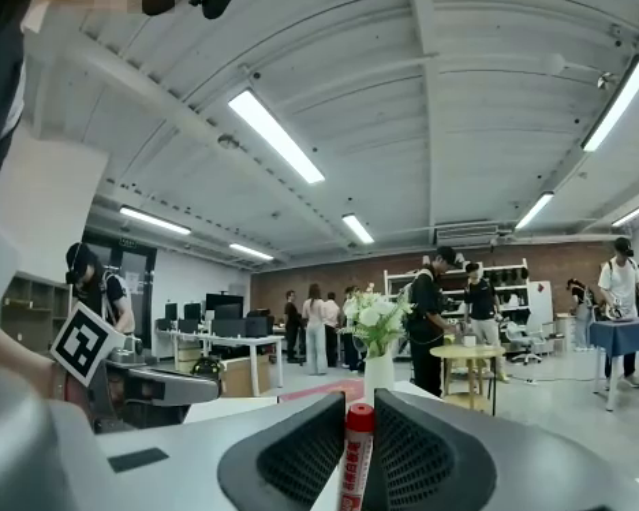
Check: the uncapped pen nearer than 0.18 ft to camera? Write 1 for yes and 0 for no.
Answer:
No uncapped pen in view.
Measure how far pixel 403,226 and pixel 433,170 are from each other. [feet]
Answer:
6.6 ft.
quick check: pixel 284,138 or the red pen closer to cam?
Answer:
The red pen.
